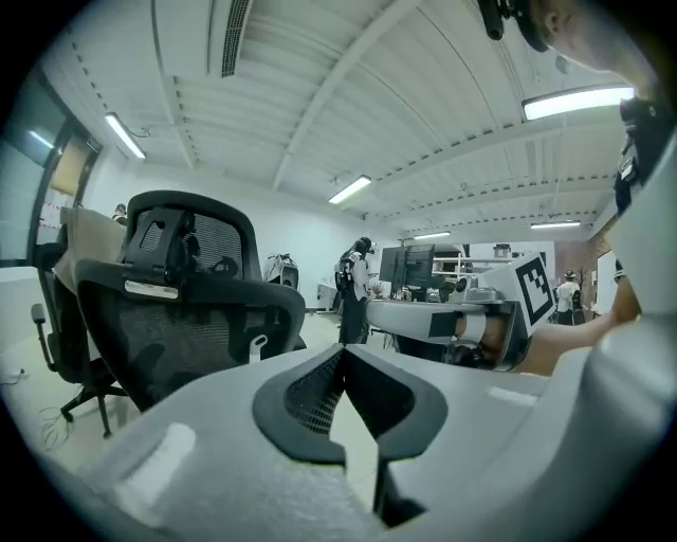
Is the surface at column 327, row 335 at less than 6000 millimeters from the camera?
yes
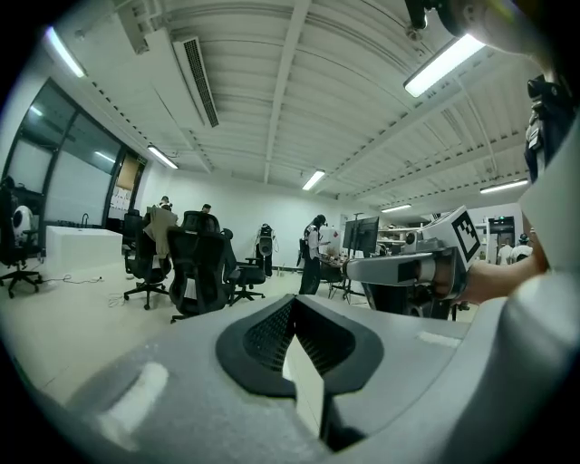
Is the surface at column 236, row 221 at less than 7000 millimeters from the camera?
yes
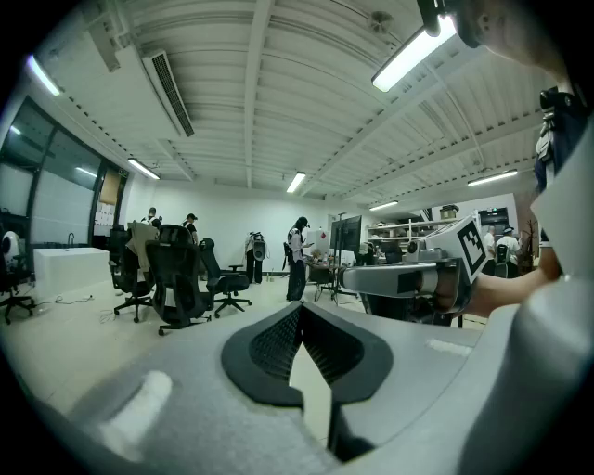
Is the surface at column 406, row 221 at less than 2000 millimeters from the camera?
no
